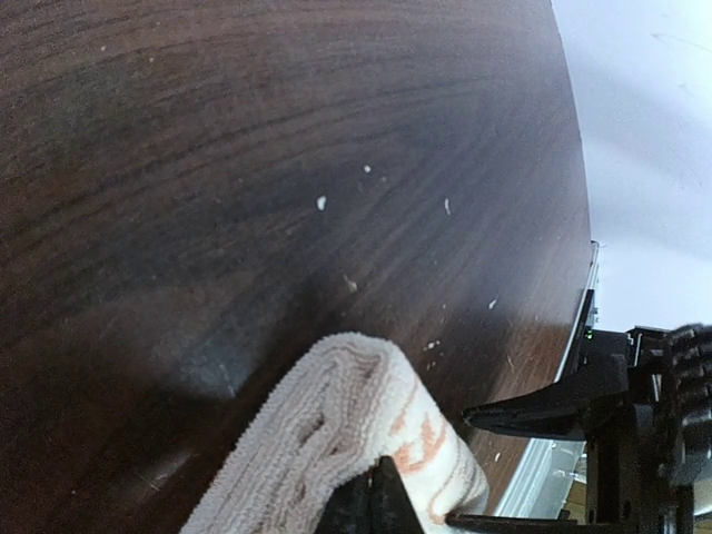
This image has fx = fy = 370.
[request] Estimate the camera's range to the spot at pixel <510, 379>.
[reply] 22.5 centimetres
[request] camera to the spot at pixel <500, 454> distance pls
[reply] 22.9 centimetres
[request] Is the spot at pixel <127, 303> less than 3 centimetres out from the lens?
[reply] No
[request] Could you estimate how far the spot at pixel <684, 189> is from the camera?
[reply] 39.7 centimetres
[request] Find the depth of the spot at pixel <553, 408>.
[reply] 14.1 centimetres
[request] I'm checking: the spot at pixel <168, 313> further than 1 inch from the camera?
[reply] Yes
